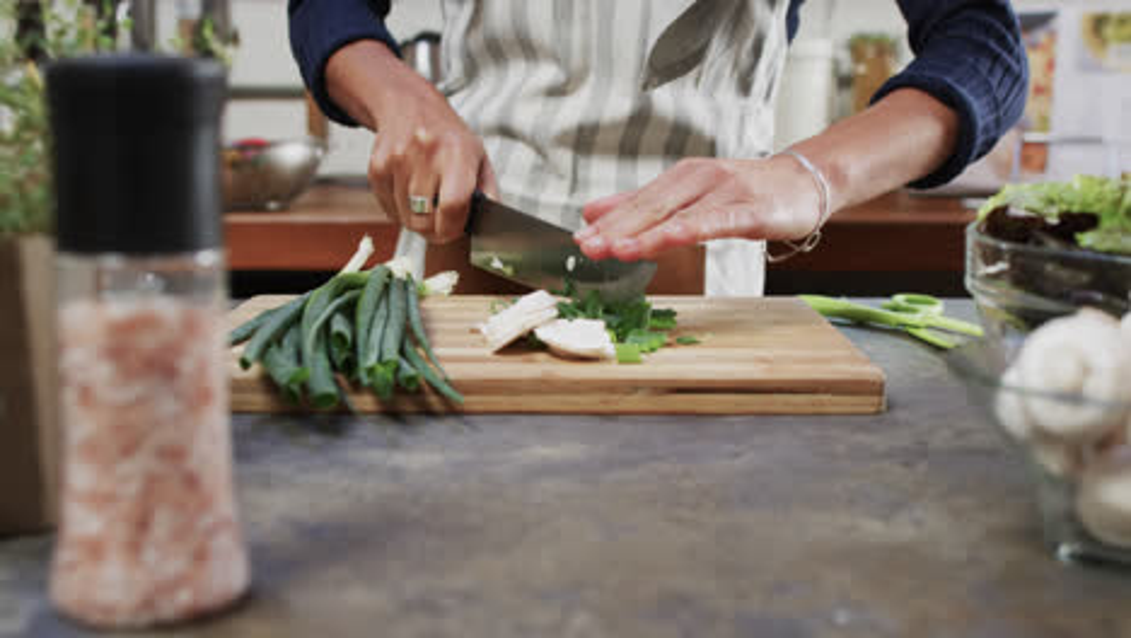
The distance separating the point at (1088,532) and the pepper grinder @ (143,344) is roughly 0.335 meters.
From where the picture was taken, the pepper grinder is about 0.523 meters away.
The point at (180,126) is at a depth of 0.522 meters.
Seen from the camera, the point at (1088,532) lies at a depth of 0.580 meters.
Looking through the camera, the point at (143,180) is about 0.520 meters away.
